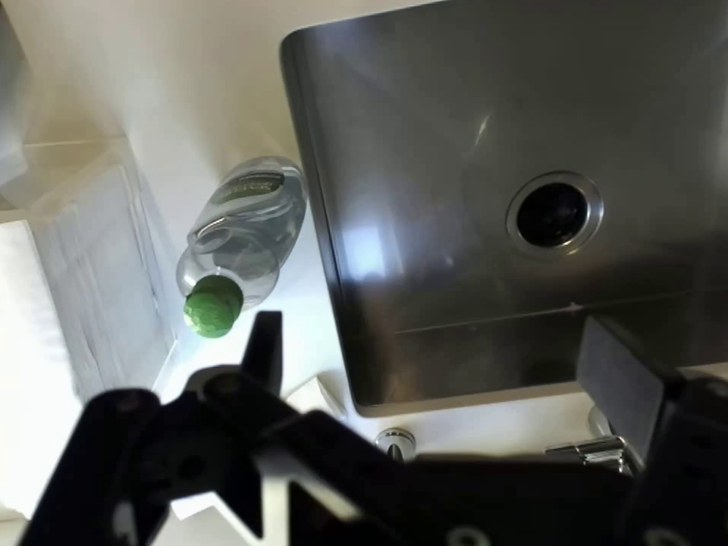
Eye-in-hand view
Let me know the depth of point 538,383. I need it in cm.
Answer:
67.4 cm
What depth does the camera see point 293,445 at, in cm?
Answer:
8.9 cm
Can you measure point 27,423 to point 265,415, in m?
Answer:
0.369 m
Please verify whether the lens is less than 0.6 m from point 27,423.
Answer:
yes
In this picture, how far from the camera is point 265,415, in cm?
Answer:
10.4 cm
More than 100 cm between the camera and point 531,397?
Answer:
no
